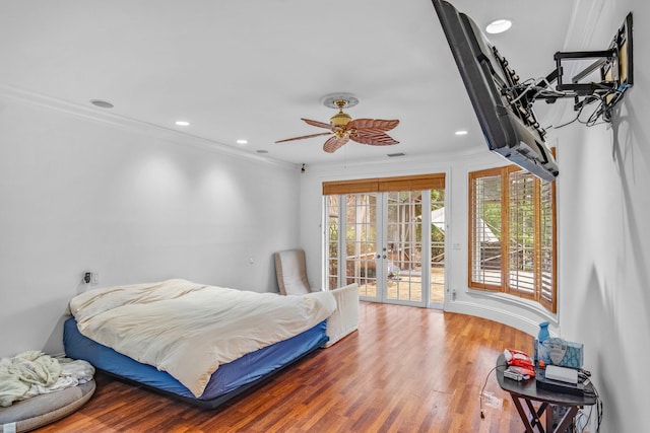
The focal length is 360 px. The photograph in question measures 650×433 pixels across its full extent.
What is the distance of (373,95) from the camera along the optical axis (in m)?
3.27

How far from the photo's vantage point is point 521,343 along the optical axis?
4262mm

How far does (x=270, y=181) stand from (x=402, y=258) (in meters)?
2.67

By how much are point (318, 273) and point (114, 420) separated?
4.55 metres

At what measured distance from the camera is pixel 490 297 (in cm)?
527

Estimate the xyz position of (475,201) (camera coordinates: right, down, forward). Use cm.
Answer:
(230, -23, 554)

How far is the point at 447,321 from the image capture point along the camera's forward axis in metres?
5.20

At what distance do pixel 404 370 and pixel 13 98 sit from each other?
14.1ft

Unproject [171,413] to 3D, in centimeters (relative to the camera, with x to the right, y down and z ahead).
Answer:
(-115, 147, 271)

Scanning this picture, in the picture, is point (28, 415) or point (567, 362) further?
point (28, 415)

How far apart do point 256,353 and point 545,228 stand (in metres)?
3.41

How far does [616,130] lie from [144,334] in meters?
3.35

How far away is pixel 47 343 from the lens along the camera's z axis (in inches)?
134

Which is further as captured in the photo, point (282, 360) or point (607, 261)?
point (282, 360)

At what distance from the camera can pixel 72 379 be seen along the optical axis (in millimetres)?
2916

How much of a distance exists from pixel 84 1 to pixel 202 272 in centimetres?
366

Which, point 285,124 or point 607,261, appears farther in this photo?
point 285,124

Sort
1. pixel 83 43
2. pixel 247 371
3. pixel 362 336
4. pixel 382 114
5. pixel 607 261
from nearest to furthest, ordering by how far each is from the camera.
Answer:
pixel 607 261
pixel 83 43
pixel 247 371
pixel 382 114
pixel 362 336

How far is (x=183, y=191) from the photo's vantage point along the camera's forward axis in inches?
188

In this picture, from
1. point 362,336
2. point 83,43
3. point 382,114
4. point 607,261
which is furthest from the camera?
point 362,336

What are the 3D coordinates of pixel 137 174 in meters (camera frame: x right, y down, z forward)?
(-2.17, -0.48, 4.22)

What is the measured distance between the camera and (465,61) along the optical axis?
1.24m

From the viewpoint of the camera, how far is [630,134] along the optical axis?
4.94 ft
